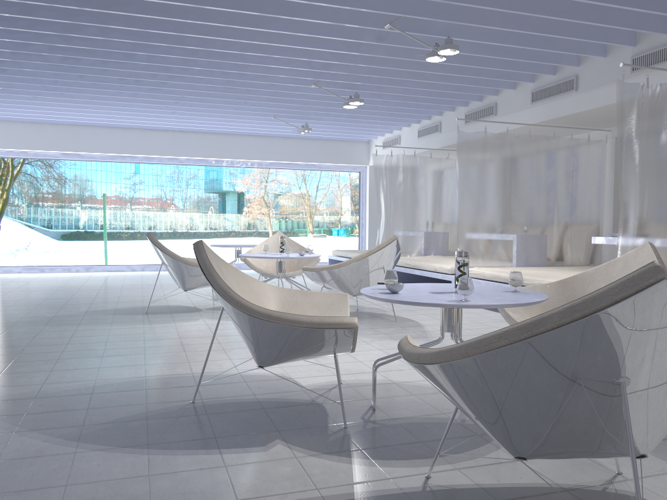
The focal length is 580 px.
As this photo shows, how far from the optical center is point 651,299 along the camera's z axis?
123 centimetres

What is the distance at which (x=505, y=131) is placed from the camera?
7082mm

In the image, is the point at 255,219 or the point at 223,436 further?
the point at 255,219

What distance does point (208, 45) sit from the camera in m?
5.34

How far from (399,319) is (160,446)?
10.6 ft

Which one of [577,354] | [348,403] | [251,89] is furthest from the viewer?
[251,89]

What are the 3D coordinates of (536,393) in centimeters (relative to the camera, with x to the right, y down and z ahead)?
(49, 35, 141)

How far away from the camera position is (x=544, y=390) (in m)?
1.40

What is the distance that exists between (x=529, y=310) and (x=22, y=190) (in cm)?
1041

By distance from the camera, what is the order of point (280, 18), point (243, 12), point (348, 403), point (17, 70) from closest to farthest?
point (348, 403), point (243, 12), point (280, 18), point (17, 70)

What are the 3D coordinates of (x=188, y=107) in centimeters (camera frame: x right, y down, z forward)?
(-209, -206, 834)

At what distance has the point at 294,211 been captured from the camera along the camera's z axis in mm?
12577

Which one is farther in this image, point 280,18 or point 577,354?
point 280,18

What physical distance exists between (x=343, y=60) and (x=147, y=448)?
14.9 ft

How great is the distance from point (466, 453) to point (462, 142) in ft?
14.8

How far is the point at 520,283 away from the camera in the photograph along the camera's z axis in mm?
2623

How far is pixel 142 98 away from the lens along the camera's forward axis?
749 cm

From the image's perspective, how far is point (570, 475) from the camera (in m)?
1.93

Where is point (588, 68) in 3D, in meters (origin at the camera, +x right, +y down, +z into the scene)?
(2.52, -1.79, 5.71)

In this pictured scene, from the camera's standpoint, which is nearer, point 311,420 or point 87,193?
point 311,420

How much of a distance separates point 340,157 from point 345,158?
0.31ft

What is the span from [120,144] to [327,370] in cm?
776

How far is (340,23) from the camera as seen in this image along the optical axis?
4648 millimetres
